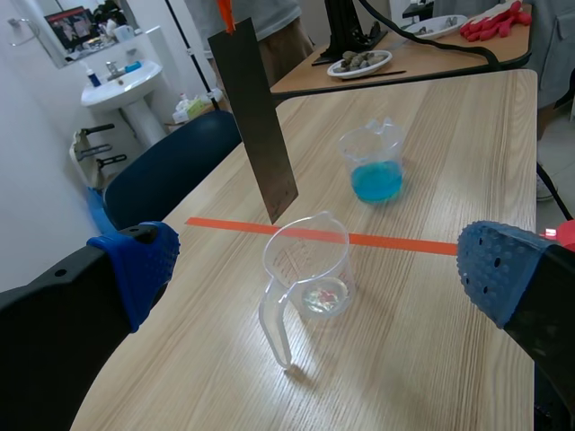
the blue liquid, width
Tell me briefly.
I'd put it at 71 mm.

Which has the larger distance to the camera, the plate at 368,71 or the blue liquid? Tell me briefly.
It's the plate.

